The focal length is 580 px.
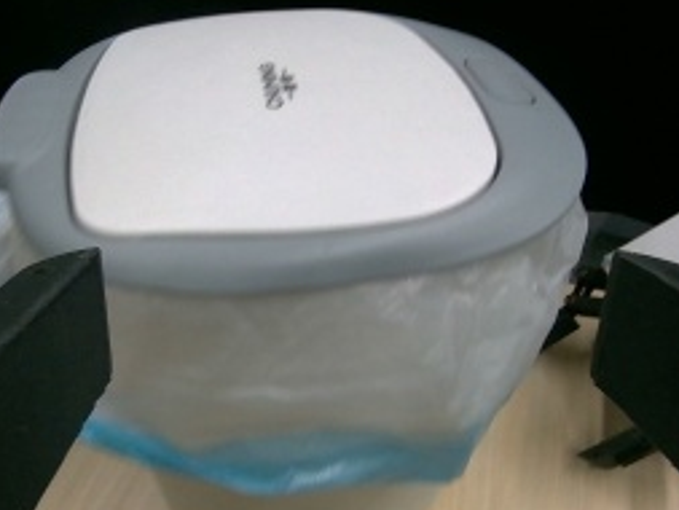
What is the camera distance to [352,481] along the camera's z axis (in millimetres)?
197

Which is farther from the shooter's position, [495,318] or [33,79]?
[33,79]

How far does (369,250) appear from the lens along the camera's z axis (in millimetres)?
170

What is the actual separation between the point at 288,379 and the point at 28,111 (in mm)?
144

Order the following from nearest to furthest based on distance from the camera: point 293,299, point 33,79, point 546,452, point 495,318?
1. point 293,299
2. point 495,318
3. point 33,79
4. point 546,452

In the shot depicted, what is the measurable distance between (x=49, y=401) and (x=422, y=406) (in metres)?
0.130

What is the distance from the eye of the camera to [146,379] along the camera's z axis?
17.7 centimetres

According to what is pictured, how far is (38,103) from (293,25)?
120mm

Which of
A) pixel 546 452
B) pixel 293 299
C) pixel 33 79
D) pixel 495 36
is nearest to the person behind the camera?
pixel 293 299

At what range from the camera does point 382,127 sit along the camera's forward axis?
20.8 centimetres

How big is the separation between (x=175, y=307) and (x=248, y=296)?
2.1cm

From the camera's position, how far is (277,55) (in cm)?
24.7

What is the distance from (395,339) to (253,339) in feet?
0.139

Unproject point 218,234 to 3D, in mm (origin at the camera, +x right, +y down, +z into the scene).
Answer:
(-35, -6, 168)

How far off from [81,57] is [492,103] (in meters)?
0.179

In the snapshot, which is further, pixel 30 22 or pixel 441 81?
pixel 30 22

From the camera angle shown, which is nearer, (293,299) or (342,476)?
(293,299)

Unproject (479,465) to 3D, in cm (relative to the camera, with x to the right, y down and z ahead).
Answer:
(9.0, 13.7, 38.9)

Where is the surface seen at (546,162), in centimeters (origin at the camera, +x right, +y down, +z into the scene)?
(6.9, -3.1, 20.1)

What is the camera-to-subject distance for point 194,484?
0.932 ft

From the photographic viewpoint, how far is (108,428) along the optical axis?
0.194m

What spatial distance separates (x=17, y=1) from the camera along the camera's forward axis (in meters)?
1.363

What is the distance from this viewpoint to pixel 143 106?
214mm
